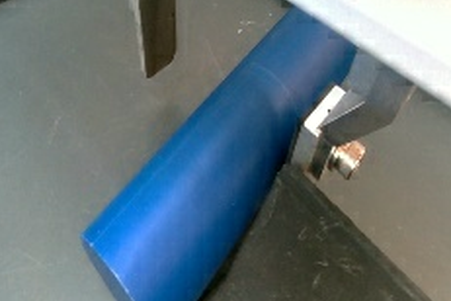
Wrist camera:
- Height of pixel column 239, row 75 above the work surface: 4 cm
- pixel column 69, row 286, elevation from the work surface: 0 cm
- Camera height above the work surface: 12 cm
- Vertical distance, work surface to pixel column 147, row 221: 4 cm
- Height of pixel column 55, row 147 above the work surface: 0 cm
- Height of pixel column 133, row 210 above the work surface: 4 cm
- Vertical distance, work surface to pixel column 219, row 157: 4 cm
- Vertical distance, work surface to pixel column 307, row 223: 3 cm
